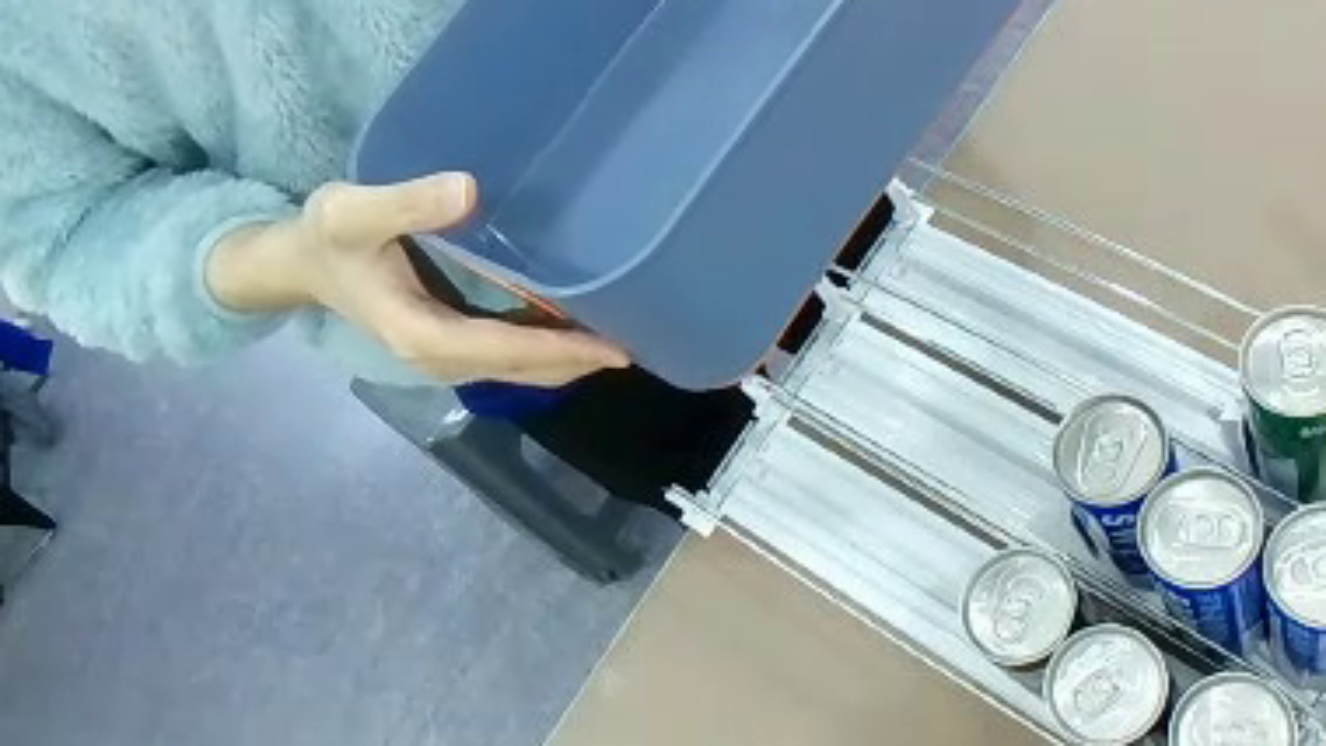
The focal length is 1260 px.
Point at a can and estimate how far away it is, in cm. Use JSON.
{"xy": [1198, 527], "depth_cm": 49.4}
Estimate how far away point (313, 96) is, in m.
0.575
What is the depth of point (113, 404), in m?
2.435
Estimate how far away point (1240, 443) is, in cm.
63.3
